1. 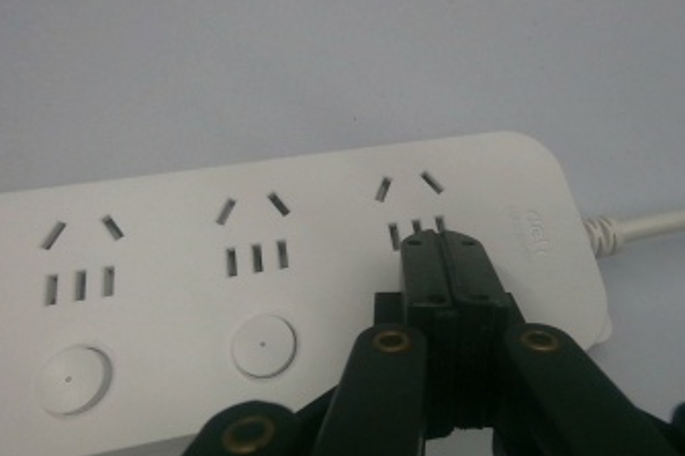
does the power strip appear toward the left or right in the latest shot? left
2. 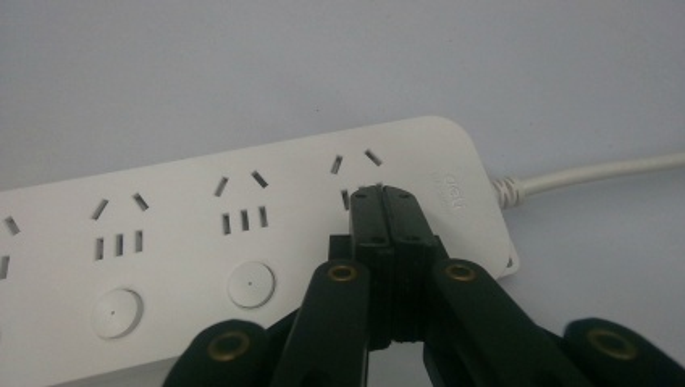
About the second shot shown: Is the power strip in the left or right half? left
